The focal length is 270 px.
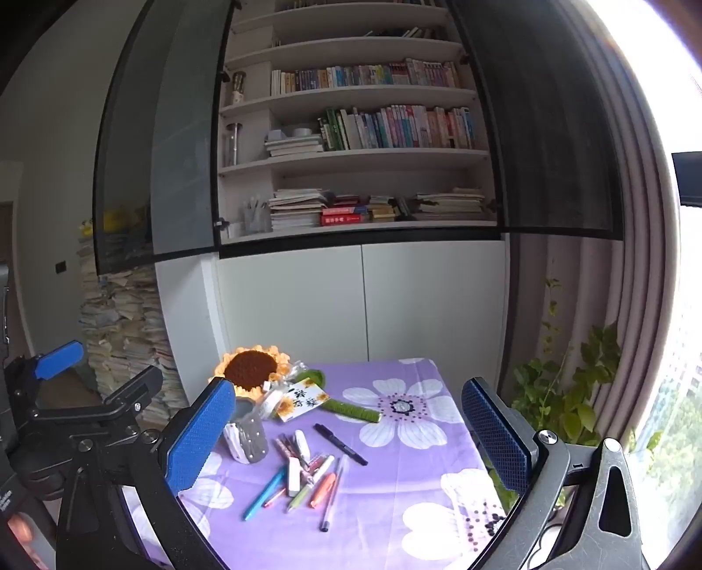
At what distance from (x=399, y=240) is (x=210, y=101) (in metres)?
0.91

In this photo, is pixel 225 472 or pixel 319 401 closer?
pixel 225 472

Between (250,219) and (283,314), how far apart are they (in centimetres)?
36.1

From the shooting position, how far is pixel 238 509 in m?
0.28

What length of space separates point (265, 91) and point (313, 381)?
109.0 cm

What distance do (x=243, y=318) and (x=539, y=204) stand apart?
1.07 m

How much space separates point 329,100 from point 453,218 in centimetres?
67.4

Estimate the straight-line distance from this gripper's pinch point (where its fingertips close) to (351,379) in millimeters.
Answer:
544

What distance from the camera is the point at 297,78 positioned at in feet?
2.86

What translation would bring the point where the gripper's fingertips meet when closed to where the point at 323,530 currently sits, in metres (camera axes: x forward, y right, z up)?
(0.120, -0.033, -0.257)

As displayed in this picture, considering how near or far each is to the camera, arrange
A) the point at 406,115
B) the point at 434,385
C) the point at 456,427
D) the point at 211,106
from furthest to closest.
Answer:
the point at 406,115, the point at 211,106, the point at 434,385, the point at 456,427

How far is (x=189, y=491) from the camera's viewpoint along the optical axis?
0.29 m

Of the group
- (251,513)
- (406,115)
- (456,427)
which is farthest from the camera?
(406,115)

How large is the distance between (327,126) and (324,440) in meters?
1.06

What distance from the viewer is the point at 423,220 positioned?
0.87 metres

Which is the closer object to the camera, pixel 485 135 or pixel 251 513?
pixel 251 513

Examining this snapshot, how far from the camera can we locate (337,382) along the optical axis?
0.64m

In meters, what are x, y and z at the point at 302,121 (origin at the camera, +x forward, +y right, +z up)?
(1.017, -0.206, 0.803)

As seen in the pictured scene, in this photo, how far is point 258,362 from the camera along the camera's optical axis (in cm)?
60.2

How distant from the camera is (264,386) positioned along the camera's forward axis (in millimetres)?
547

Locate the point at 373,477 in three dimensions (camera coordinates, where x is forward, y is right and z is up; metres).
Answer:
(0.346, 0.037, -0.269)

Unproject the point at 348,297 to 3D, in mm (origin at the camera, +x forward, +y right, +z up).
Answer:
(912, 0, 8)

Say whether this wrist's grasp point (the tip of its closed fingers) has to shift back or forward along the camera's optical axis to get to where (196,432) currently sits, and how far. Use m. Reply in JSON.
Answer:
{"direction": "back", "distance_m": 0.054}

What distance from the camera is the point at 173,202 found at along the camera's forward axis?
0.72 m

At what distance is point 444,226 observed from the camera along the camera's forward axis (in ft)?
2.84

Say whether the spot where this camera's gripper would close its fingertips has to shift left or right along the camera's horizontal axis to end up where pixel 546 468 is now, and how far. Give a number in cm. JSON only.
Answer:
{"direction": "right", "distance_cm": 5.5}

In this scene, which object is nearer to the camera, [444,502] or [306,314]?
[444,502]
